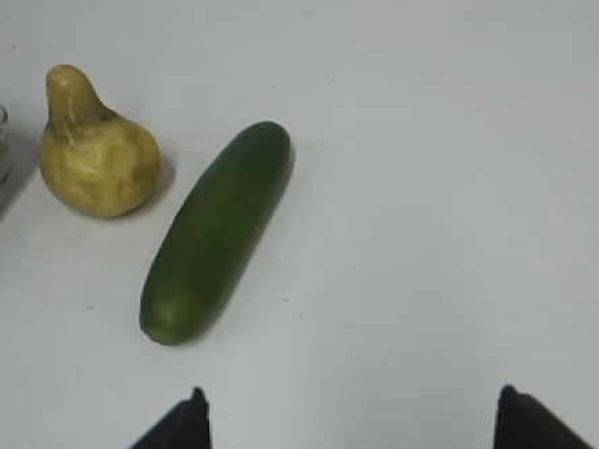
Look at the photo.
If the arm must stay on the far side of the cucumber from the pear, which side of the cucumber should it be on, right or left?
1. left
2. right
2
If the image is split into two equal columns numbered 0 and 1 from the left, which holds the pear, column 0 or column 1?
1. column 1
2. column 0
2
